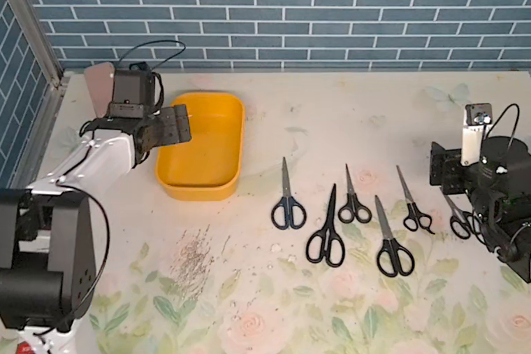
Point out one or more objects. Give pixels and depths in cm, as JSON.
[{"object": "dark blue handled scissors", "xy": [288, 213], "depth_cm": 99.1}, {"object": "large black scissors", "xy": [327, 244], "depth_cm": 94.8}, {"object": "black scissors", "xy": [394, 259], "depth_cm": 93.0}]
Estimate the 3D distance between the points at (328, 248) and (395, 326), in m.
0.172
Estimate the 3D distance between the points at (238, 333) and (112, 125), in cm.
40.9
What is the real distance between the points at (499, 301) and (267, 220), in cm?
43.4
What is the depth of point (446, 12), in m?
1.139
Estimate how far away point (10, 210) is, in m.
0.502
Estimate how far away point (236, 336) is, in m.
0.851
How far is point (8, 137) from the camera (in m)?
1.065
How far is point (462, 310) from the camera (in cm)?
87.9
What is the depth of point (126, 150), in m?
0.679
